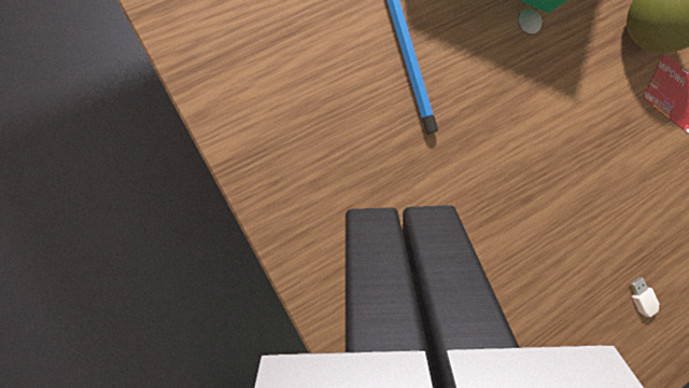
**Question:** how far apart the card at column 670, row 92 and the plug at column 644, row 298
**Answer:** approx 0.199 meters

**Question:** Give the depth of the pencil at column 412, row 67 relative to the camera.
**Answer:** Estimated at 0.338 meters.

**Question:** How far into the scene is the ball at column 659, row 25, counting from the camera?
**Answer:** Roughly 0.352 meters from the viewpoint.

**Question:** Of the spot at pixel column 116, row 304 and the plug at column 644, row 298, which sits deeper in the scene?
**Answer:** The spot at pixel column 116, row 304, by depth.

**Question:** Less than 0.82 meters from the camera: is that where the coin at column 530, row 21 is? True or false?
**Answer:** True

